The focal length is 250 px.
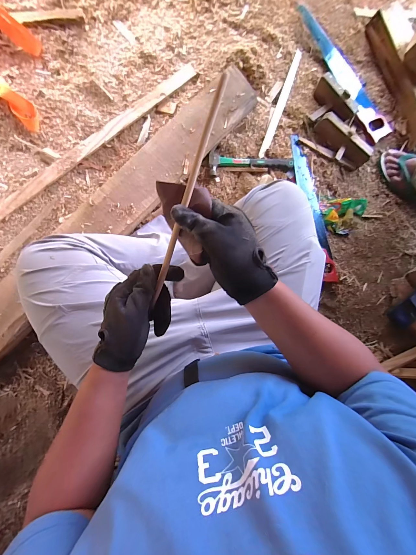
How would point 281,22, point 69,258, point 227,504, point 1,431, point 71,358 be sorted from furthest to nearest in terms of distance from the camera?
point 281,22
point 1,431
point 69,258
point 71,358
point 227,504

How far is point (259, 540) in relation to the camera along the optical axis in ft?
0.56

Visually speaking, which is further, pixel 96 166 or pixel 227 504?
pixel 96 166

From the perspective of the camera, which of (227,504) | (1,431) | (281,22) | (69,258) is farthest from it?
(281,22)

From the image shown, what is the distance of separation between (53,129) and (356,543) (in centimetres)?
99.0

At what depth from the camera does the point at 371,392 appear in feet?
1.01

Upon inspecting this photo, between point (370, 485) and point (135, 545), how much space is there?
7.69 inches

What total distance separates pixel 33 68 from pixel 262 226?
0.80 m

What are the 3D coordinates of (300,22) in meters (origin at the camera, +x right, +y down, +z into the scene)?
(0.292, -0.790, 0.851)

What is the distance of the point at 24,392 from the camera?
0.66m

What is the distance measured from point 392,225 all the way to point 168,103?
0.80 meters

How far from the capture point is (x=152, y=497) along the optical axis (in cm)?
21.9

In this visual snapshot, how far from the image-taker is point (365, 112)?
33.10 inches

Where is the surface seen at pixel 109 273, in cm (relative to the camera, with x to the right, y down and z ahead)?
(-20.1, -0.5, 52.5)

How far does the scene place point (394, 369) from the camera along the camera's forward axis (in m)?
0.72

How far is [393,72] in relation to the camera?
0.86 m

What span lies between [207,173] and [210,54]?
370mm

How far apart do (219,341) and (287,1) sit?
1.07 metres

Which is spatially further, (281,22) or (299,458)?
(281,22)

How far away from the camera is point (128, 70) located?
2.587ft

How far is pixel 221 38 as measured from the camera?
0.83 metres

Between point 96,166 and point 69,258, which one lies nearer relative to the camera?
point 69,258

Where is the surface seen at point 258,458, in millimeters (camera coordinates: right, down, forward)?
(48, 175, 228)
